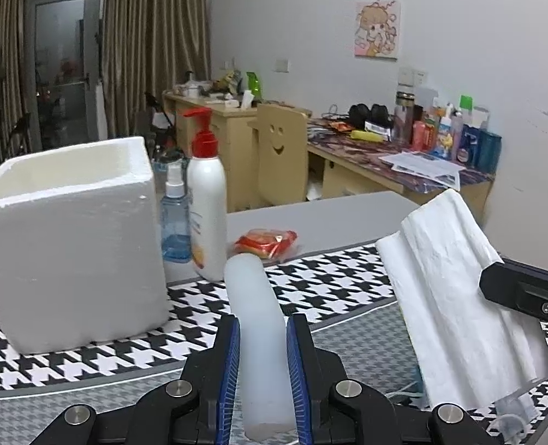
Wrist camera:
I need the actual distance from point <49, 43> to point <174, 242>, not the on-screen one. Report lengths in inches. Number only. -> 148.8
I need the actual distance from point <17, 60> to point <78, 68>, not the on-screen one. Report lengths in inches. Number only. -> 28.8
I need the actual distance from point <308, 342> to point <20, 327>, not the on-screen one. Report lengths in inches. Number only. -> 11.4
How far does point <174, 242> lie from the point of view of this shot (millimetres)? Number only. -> 424
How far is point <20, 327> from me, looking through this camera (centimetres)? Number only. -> 23.8
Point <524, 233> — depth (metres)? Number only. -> 0.981
